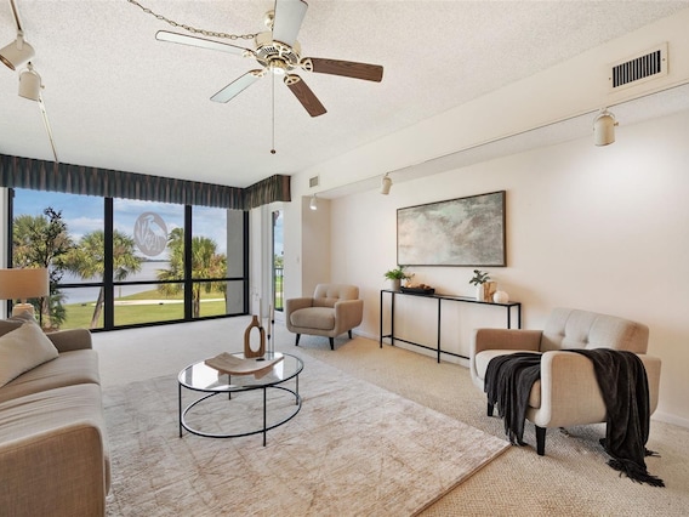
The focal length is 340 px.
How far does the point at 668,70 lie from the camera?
6.46ft

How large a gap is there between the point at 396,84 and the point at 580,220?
6.45 feet

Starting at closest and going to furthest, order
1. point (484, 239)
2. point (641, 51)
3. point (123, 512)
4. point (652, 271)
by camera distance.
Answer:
point (123, 512)
point (641, 51)
point (652, 271)
point (484, 239)

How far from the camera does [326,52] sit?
2358 millimetres

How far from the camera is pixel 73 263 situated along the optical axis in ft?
17.8

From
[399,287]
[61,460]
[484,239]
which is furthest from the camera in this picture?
[399,287]

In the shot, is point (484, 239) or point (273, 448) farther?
point (484, 239)

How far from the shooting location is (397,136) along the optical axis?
378 centimetres

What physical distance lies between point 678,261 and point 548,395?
1.53 meters

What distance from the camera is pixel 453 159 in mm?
3464

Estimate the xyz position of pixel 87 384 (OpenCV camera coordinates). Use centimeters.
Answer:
(-155, 76, 212)

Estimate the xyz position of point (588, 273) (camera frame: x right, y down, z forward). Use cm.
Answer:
(210, 13, 283)

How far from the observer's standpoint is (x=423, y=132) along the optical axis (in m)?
3.47

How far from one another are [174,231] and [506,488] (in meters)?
6.28

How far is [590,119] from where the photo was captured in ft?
8.04

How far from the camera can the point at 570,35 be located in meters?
2.12

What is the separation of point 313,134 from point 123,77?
180cm

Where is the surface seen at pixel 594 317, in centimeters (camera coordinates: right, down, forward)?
(180, 42, 237)

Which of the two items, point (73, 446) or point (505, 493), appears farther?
point (505, 493)

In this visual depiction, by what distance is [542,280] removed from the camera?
314 centimetres

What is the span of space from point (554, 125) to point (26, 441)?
11.2ft

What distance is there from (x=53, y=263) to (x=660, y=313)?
24.0ft

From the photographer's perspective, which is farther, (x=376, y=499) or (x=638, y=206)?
(x=638, y=206)
